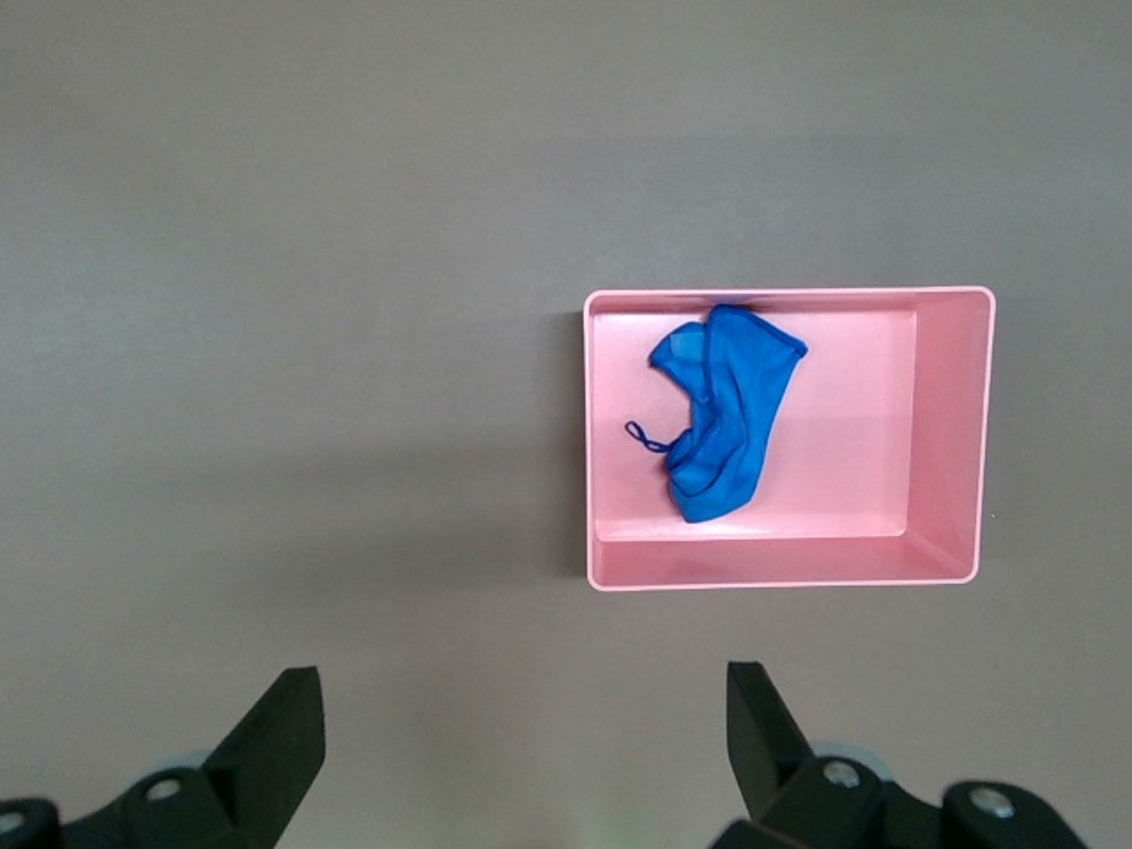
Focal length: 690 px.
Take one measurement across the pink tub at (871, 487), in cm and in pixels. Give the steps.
Actual size: about 33.1 cm
Edges: (588, 441), (984, 435)
Apparent size = sqrt((984 - 588)^2 + (441 - 435)^2) = 396 px
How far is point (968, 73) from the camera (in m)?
0.600
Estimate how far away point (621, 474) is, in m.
0.646
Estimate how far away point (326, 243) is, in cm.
61.9
